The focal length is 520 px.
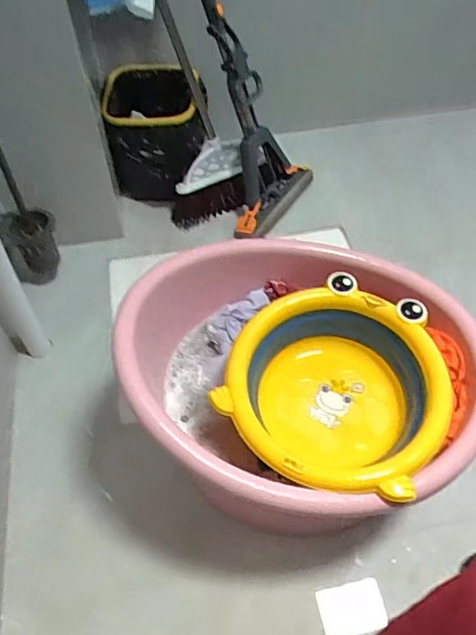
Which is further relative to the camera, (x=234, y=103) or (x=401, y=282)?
(x=234, y=103)

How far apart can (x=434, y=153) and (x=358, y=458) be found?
0.907 meters

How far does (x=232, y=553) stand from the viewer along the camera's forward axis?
2.914 feet

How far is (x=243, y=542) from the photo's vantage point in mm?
888

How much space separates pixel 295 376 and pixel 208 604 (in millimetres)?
421

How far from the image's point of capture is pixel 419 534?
0.872 metres

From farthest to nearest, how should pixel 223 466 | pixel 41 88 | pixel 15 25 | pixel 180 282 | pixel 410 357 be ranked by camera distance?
pixel 41 88
pixel 15 25
pixel 180 282
pixel 410 357
pixel 223 466

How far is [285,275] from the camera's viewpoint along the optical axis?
0.866m

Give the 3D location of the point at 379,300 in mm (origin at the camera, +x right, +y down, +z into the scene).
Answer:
(204, -24, 746)

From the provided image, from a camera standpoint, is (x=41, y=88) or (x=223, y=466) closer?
(x=223, y=466)

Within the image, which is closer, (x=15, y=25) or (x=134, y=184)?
(x=15, y=25)

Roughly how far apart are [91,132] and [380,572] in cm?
100.2

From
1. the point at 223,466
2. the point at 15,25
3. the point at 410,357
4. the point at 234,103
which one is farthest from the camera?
the point at 234,103

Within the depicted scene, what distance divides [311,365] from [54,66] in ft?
2.401

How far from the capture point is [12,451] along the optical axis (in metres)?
0.948

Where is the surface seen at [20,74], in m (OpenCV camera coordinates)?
(-0.416, -0.465, 0.986)

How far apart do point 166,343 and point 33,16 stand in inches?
23.97

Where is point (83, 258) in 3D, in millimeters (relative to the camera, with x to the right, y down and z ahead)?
(-355, -136, 1191)

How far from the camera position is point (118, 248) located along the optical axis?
1.266 metres

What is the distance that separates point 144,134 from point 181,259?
0.483 meters

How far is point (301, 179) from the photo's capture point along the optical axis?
1282 mm

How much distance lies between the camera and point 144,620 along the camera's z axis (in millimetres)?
853

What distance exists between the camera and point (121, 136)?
1135 millimetres
